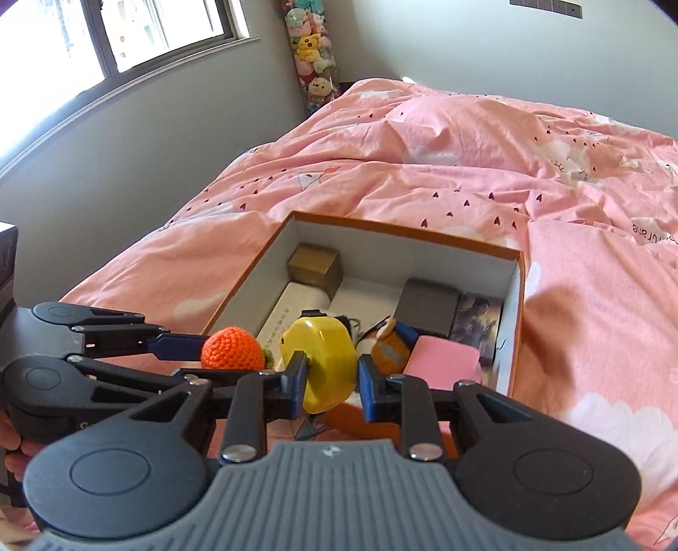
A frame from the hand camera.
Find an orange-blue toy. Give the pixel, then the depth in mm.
390,346, 321 mm

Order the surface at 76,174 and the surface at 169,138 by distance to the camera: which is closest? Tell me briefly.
The surface at 76,174 sits closer.

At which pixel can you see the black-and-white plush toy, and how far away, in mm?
I can't spot any black-and-white plush toy.

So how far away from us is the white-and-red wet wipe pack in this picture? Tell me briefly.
No white-and-red wet wipe pack in view, so I can't say.

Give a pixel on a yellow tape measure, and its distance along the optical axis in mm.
323,360, 139 mm

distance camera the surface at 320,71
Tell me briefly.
Maybe 1772 mm.

